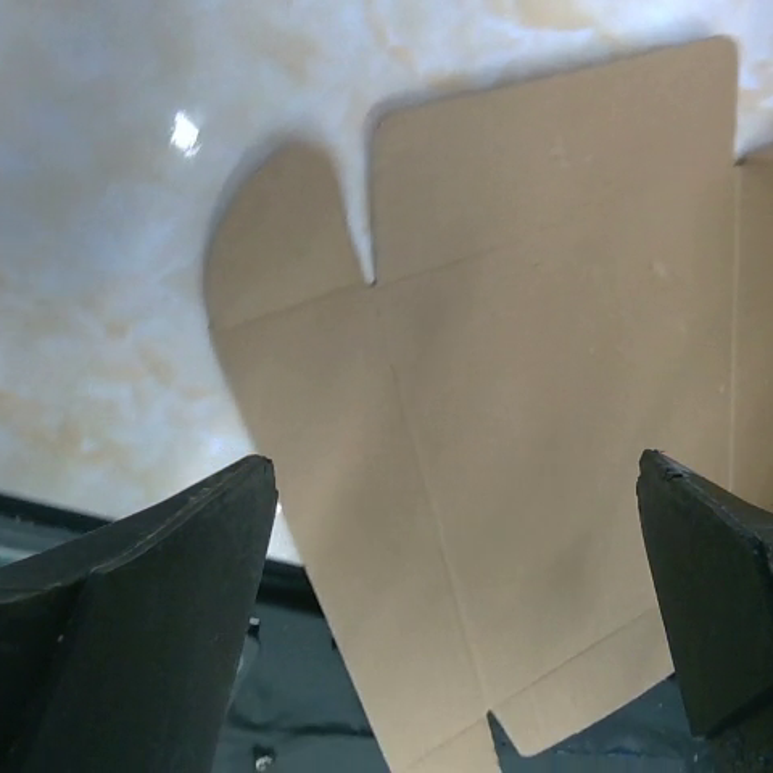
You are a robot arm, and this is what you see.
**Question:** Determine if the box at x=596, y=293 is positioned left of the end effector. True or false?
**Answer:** False

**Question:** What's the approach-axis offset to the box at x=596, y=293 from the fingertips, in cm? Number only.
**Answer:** 13.2

